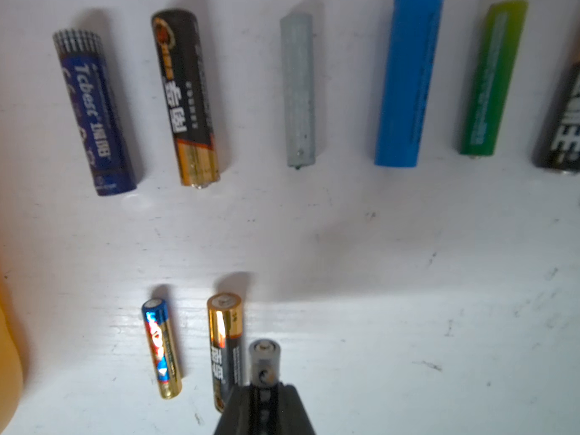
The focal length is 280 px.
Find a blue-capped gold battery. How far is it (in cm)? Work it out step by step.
Location: (154, 309)
Edges: (152, 299), (173, 397)
Apparent span = sqrt((173 - 152)^2 + (397 - 299)^2) = 100 px
Actual span: about 4.4 cm
Depth = focal length * actual span / apparent span = 280 * 4.4 / 100 = 12.3 cm
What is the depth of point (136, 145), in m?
0.104
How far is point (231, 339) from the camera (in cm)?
11.2
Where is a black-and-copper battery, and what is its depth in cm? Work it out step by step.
Location: (176, 34)
Edges: (165, 102), (206, 95)
Apparent span = sqrt((206 - 165)^2 + (102 - 95)^2) = 42 px
Actual span: about 1.3 cm
Depth = focal length * actual span / apparent span = 280 * 1.3 / 42 = 8.7 cm
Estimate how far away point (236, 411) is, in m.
0.079
